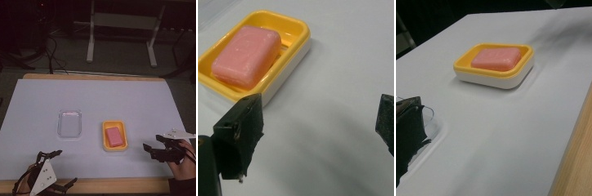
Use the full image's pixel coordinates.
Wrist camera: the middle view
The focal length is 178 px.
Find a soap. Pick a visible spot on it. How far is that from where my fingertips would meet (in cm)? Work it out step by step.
Where the fingertips would meet: at (316, 108), depth ≈ 11.2 cm
Soap: at (247, 56), depth ≈ 18.9 cm
Forward = object depth - fingertip depth = 18.9 - 11.2 = 7.7 cm
Right of the fingertips ≈ -6.7 cm
Down from the fingertips ≈ -5.1 cm
Total distance = √(forward² + right² + down²) = √(7.7² + (-6.7)² + (-5.1)²) = 11.4 cm
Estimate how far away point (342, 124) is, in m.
0.185
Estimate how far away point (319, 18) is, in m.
0.281
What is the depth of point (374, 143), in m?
0.172
